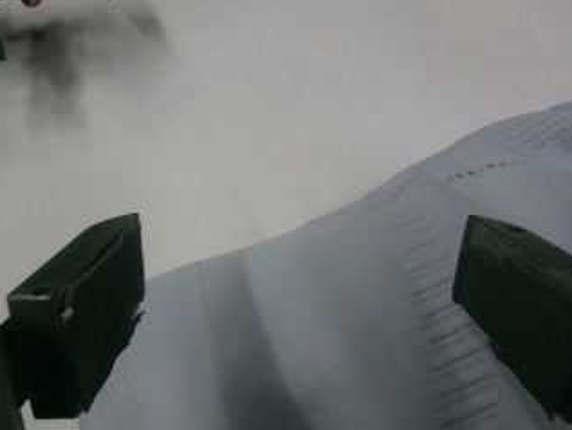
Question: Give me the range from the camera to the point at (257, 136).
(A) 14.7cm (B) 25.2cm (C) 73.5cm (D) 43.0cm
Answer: (B) 25.2cm

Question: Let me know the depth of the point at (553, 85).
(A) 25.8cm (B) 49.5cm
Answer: (A) 25.8cm

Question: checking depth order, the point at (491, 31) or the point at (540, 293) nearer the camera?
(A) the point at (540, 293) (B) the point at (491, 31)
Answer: (A) the point at (540, 293)

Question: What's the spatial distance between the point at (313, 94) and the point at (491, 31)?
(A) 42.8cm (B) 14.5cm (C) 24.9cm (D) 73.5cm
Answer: (B) 14.5cm

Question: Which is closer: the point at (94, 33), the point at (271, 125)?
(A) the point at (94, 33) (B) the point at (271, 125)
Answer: (B) the point at (271, 125)

